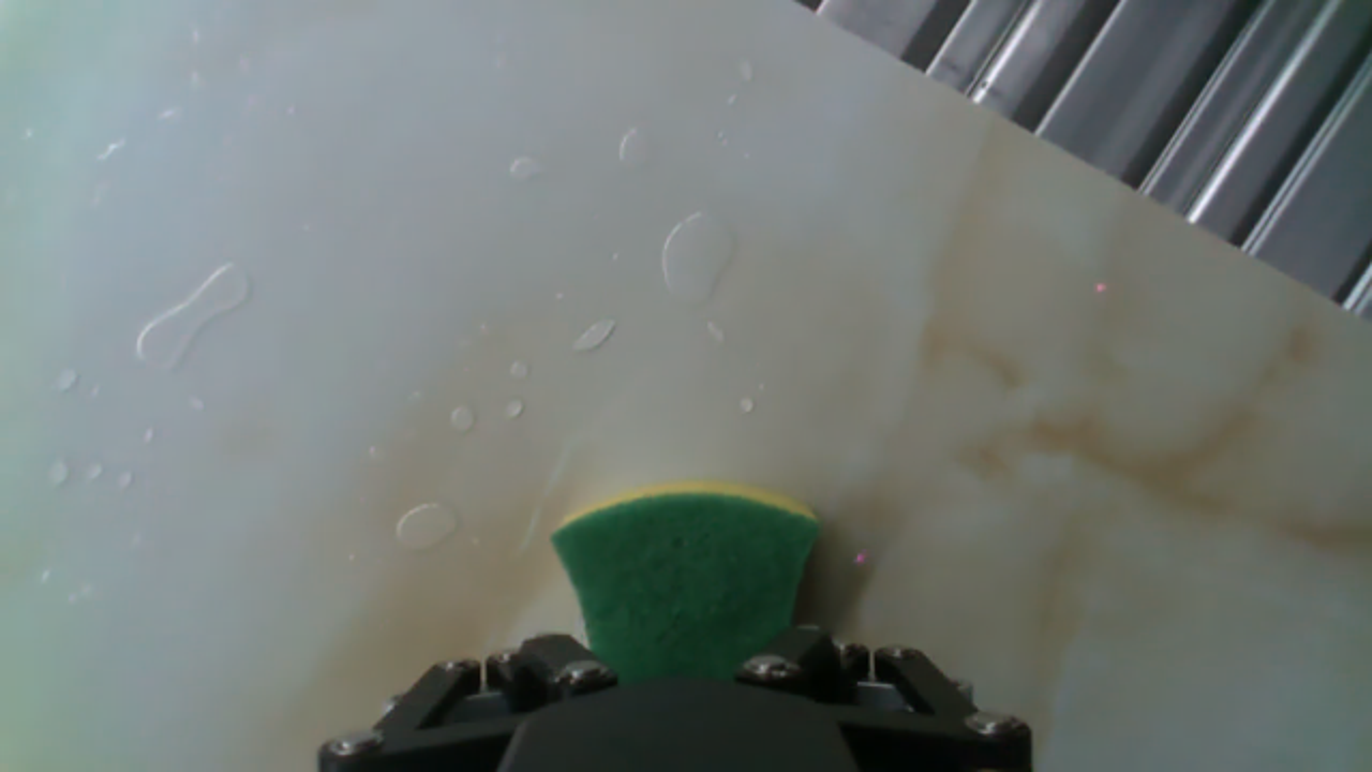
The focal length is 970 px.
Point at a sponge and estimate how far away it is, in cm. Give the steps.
Location: (682, 556)
Opposite edges: (575, 586), (800, 576)
Apparent span = √((800 - 575)² + (586 - 576)²) = 225 px
Real span ≈ 6.8 cm
Distance from the camera = focal length × real span / apparent span = 970 × 6.8 / 225 = 29.3 cm
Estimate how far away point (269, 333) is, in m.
0.315
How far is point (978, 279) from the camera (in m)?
0.316
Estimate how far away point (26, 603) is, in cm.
32.0
